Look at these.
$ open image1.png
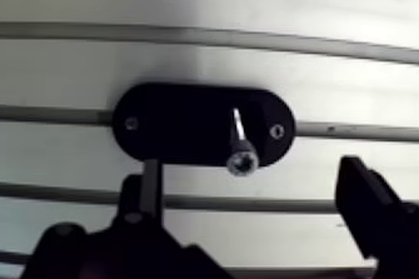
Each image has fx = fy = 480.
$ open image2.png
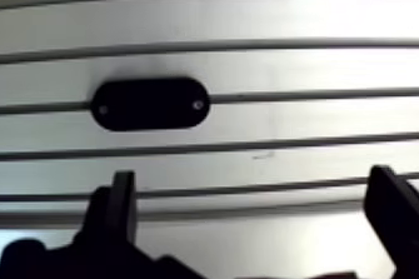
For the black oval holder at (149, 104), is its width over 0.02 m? yes
